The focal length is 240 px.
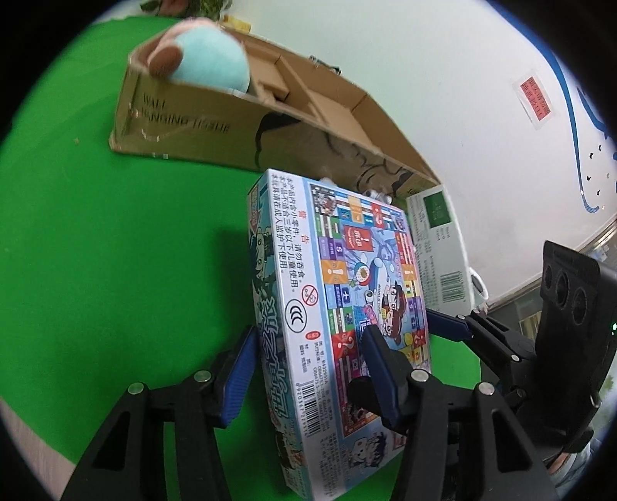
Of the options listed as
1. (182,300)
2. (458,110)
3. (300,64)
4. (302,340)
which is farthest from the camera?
(458,110)

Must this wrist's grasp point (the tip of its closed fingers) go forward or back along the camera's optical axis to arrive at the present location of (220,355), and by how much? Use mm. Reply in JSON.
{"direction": "back", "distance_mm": 38}

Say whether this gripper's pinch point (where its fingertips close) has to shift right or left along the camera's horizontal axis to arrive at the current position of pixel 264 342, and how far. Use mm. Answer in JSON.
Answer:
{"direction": "left", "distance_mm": 23}

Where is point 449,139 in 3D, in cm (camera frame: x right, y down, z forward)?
(70.8, -64.2, 92.9)

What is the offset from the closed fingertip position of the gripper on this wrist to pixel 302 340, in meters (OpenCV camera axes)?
(-0.003, -0.001, -0.025)

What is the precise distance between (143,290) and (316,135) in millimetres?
182

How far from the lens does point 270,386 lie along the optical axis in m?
0.111

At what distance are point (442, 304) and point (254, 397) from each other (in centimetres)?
23.6

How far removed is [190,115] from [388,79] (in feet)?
3.547

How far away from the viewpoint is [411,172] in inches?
10.65

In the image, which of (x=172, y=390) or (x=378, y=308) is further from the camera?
(x=378, y=308)

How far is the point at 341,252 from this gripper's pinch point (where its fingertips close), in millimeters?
46

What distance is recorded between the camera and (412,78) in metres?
0.747

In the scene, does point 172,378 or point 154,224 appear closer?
point 172,378

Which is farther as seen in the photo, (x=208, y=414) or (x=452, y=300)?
(x=452, y=300)

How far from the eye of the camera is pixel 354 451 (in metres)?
0.105

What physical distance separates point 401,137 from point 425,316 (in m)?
0.405

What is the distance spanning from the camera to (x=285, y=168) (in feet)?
0.715

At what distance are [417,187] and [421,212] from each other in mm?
38

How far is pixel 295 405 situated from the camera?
0.312 feet

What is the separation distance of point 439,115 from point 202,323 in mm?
1255

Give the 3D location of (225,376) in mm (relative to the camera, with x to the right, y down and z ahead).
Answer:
(-31, 41, 77)

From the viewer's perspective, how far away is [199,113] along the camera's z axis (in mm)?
134

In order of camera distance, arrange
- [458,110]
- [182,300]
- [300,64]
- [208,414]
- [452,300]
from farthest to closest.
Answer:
[458,110], [300,64], [452,300], [182,300], [208,414]

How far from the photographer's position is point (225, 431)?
108 mm

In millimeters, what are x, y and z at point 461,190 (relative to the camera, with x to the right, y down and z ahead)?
(880, -436, 1130)

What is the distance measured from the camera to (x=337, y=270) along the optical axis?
0.416 ft
